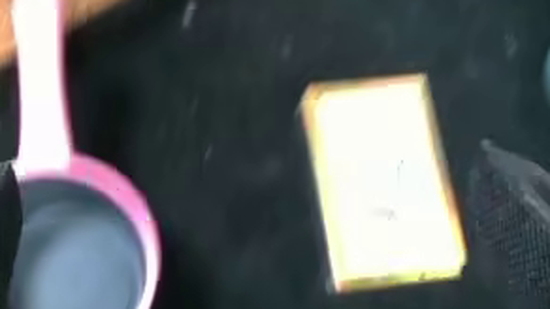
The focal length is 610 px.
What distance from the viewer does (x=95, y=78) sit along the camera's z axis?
0.317 m

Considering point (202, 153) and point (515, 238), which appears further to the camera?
point (202, 153)

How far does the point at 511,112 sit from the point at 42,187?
24.7 centimetres

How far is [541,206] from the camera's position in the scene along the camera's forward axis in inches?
4.11

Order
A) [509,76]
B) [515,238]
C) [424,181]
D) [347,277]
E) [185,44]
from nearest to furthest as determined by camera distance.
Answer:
1. [515,238]
2. [347,277]
3. [424,181]
4. [185,44]
5. [509,76]

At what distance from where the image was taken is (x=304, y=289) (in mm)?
295

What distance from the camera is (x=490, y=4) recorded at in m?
0.369

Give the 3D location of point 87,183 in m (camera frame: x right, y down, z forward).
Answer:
(-0.078, 0.012, 0.244)

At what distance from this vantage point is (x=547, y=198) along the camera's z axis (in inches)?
4.20

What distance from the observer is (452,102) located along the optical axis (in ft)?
1.126

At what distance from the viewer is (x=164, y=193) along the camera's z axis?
0.301 meters

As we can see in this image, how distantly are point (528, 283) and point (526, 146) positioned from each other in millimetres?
251

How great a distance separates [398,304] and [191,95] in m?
0.148

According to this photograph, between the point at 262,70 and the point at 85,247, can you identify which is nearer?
the point at 85,247

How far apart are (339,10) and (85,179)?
0.596ft

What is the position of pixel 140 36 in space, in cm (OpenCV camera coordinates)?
(-7.4, -6.4, 32.9)

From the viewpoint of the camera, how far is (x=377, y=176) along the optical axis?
0.995 ft

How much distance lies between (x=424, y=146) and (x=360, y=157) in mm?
33

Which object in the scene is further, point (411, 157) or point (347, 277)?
point (411, 157)

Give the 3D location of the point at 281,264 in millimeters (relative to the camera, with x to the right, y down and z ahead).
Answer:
(3, 54, 298)

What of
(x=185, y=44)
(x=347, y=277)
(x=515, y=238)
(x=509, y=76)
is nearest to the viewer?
(x=515, y=238)

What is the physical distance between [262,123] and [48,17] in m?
0.121

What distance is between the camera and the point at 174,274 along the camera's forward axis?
288mm
